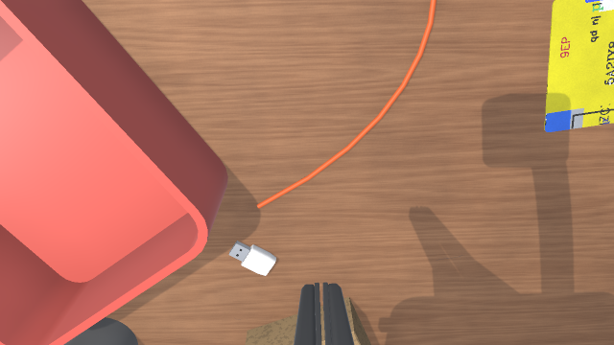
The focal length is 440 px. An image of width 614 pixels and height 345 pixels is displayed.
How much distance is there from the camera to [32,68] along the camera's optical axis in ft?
0.904

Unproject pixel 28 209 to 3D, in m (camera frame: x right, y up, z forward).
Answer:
(-0.201, -0.027, 0.315)

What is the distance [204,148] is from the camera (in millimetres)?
293

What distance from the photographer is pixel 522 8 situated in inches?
10.52

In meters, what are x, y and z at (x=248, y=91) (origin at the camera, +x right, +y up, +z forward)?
(-0.038, 0.053, 0.286)

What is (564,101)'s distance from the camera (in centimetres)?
29.0

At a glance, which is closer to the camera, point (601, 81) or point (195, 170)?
point (195, 170)

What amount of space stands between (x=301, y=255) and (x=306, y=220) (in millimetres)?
31

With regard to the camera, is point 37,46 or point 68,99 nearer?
point 37,46

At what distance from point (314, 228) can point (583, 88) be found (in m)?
0.205

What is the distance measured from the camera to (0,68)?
0.275 metres

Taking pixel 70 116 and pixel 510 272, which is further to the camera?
pixel 510 272

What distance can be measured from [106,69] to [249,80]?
84mm

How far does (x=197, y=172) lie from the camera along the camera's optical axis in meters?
0.263

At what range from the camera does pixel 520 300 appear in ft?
1.172

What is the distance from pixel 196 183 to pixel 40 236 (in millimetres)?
156

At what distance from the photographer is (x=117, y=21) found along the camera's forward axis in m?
0.268
